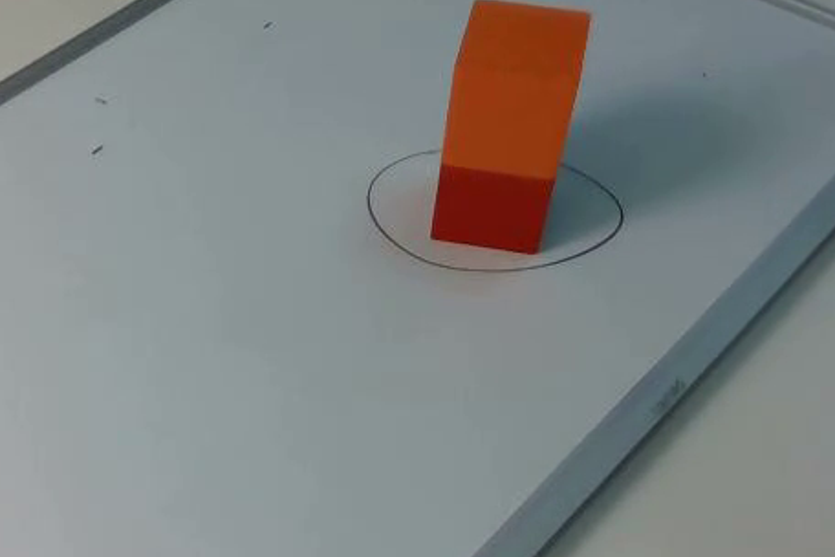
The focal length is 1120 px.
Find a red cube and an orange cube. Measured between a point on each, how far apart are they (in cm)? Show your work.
Red cube: at (493, 207), depth: about 50.7 cm
Orange cube: at (519, 87), depth: about 45.3 cm
Offset in the image plane: about 3.9 cm
Depth offset = 50.7 - 45.3 = 5.4 cm
Distance = sqrt(offset in the image plane^2 + depth offset^2) = sqrt(3.9^2 + 5.4^2) = 6.7 cm
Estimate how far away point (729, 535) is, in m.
0.435
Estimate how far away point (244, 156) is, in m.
0.584
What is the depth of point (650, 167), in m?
0.561
